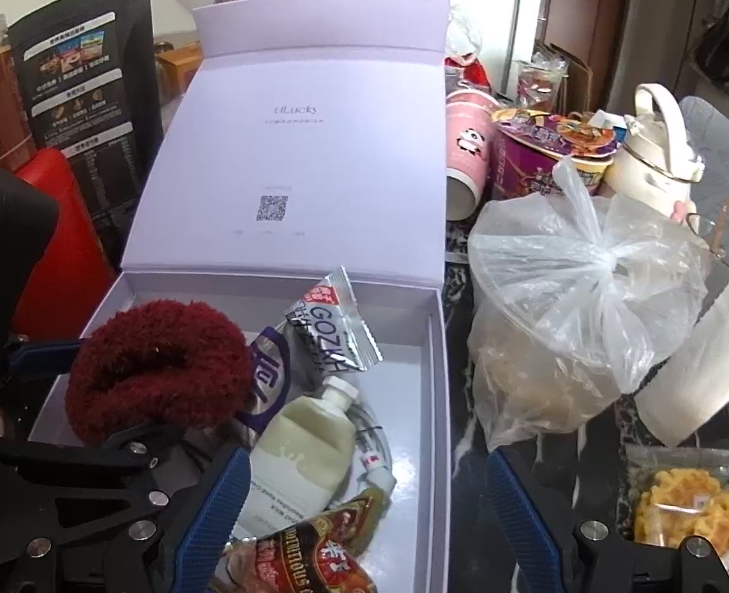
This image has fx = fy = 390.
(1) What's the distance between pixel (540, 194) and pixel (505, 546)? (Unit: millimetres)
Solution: My estimate is 201 mm.
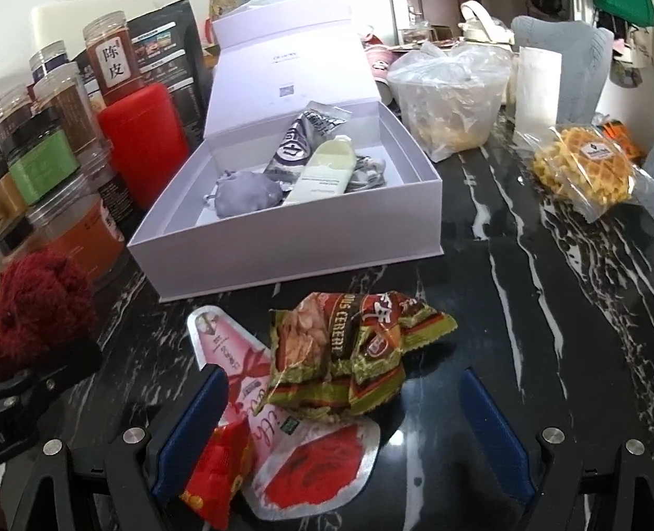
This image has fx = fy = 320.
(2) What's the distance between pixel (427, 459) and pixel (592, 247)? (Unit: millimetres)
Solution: My estimate is 203 mm.
